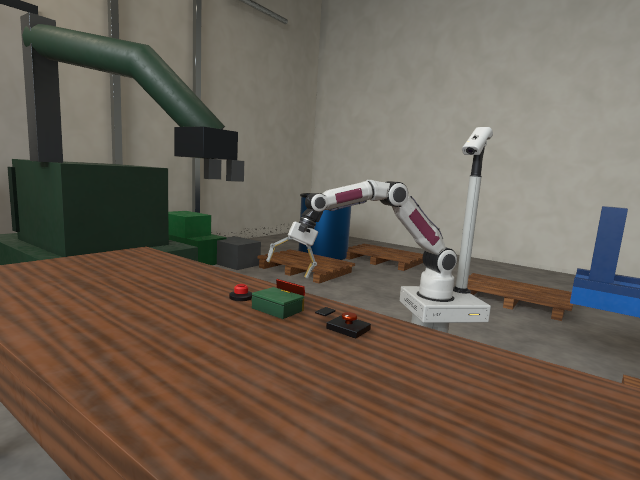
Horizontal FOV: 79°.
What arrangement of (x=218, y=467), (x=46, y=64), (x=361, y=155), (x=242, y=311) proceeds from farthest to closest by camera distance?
(x=361, y=155), (x=46, y=64), (x=242, y=311), (x=218, y=467)

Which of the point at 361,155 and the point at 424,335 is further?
the point at 361,155

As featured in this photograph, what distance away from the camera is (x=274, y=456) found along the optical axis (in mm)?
731

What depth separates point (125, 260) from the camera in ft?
6.802

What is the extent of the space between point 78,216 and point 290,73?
239.34 inches

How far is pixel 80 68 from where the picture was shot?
4.913m

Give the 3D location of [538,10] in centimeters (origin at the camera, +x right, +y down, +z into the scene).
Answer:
(350.9, -368.6, 625.3)

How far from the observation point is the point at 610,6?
5.732 meters

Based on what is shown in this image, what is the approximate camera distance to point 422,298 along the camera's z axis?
1.730m

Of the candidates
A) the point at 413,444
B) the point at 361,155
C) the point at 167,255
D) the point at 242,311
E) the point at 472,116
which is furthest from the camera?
the point at 361,155

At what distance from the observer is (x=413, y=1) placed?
24.252ft

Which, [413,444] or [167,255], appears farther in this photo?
[167,255]

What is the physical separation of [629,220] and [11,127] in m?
8.325

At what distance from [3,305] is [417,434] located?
56.58 inches

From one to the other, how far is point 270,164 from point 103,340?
7.066 meters

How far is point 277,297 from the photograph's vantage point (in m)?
1.441

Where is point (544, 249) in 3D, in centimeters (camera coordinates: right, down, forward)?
(378.6, 16.0, 656.5)

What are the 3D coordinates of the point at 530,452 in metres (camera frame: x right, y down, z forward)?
(0.425, 0.429, 0.786)

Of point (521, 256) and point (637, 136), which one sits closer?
point (637, 136)

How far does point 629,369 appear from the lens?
3.118 metres

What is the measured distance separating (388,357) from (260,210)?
6984 millimetres

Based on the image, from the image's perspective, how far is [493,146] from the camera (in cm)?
685.3

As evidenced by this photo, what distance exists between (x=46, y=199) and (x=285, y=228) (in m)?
5.715
